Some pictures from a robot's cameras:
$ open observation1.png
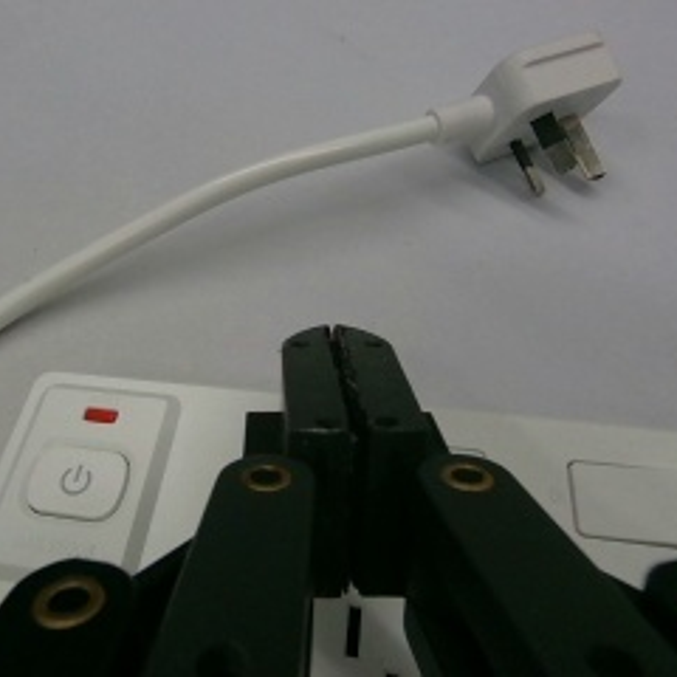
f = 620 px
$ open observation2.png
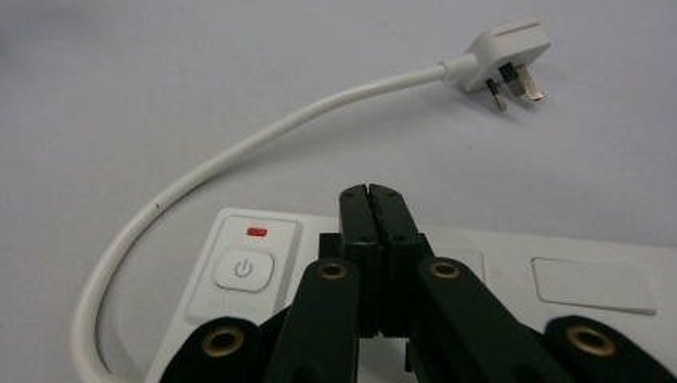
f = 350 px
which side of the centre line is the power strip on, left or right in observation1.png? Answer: left
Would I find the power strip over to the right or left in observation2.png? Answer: right
